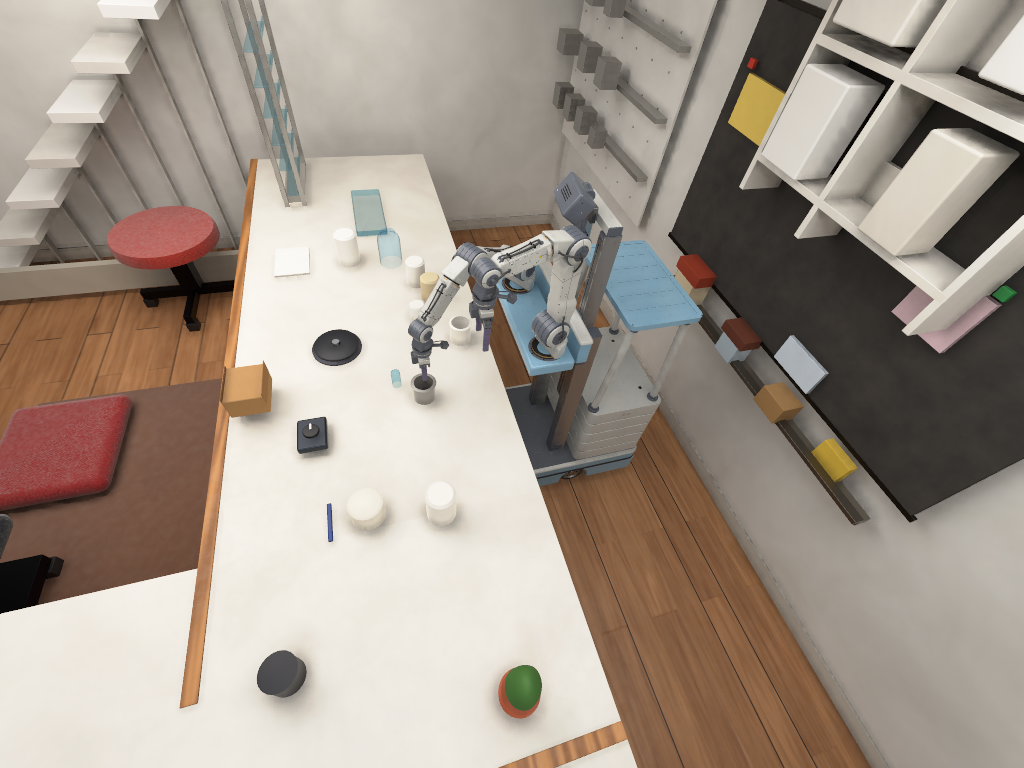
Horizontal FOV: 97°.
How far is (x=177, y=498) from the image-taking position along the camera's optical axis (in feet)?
7.24

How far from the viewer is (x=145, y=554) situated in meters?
2.04

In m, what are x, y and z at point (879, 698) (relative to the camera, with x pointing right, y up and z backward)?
(1.405, -1.203, -1.731)

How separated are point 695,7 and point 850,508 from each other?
2.16 meters

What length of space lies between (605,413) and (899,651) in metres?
1.34

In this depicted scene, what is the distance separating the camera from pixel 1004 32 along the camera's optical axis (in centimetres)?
108.6

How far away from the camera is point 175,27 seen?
246.0 centimetres

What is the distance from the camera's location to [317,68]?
2.77 metres

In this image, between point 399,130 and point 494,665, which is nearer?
point 494,665

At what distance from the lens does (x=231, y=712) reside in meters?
1.13

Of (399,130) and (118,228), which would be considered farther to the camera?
(399,130)

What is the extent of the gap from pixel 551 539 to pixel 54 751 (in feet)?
4.32

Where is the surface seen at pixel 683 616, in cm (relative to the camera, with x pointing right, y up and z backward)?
(79.3, -107.5, -209.3)

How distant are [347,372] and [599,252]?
42.96 inches

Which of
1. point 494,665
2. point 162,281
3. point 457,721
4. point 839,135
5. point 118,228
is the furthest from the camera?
point 162,281

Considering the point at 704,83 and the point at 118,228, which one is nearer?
the point at 704,83

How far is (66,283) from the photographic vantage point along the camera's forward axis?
2.86m

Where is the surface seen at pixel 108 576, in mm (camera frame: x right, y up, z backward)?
(-1753, -836, -1966)

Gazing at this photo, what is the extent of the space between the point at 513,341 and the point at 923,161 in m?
2.25

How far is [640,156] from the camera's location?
2536mm

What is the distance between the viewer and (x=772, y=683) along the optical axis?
1.96m

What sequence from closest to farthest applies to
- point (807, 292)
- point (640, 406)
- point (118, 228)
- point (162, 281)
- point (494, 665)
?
point (494, 665), point (807, 292), point (640, 406), point (118, 228), point (162, 281)

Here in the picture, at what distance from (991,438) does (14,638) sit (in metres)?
2.65
